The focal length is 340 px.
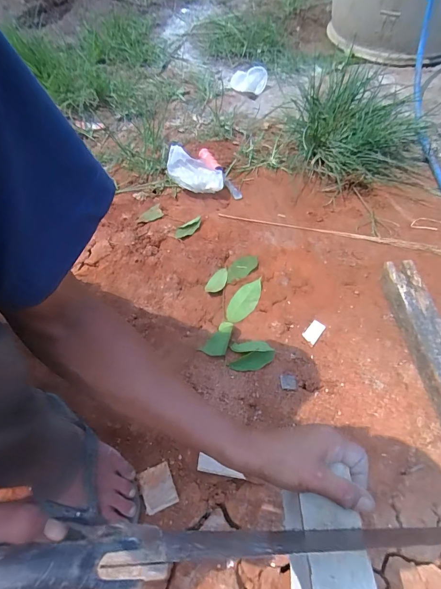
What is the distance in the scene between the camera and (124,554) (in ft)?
0.709

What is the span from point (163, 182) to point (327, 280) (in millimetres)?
510

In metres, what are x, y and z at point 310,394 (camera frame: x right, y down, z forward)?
(0.154, 0.173, 0.585)

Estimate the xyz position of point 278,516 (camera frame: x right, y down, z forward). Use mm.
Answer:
(83, 317, 476)

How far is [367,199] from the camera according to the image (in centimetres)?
89.2

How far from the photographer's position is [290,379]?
0.596 metres

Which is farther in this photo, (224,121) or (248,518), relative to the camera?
(224,121)

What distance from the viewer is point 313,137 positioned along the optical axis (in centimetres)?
94.4

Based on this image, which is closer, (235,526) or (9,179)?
(9,179)

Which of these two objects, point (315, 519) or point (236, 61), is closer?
point (315, 519)

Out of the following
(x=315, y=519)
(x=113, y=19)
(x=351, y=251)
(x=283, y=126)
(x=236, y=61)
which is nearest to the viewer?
(x=315, y=519)

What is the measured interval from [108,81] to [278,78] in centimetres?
59.7

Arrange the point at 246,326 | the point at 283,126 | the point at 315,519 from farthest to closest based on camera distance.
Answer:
the point at 283,126, the point at 246,326, the point at 315,519

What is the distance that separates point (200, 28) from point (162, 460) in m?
1.606

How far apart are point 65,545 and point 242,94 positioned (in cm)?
132.2

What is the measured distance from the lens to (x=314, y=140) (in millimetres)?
944

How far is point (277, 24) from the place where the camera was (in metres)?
1.442

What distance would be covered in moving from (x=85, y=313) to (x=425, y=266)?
0.733 m

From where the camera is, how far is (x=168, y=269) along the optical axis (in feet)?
2.363

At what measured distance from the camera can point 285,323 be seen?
66.8 cm

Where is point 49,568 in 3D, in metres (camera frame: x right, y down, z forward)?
(-0.105, 0.167, 0.200)

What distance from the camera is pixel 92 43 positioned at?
1354 millimetres

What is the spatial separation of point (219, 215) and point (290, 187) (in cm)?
21.7
